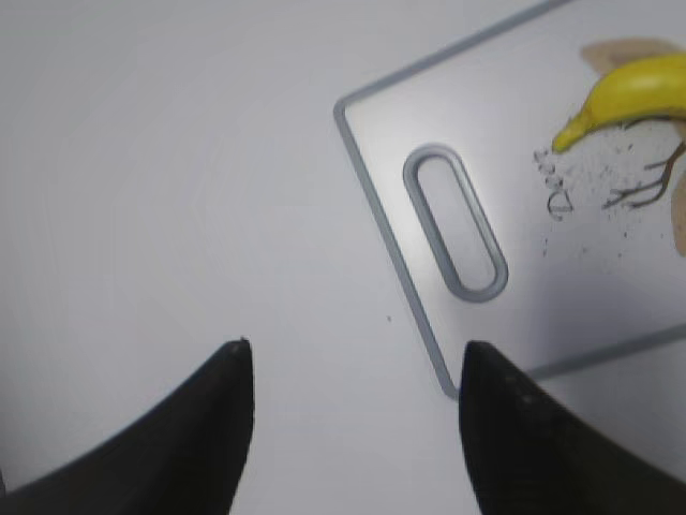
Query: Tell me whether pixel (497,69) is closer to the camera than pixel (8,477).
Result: yes
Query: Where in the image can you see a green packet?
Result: not in view
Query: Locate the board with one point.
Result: (515,220)
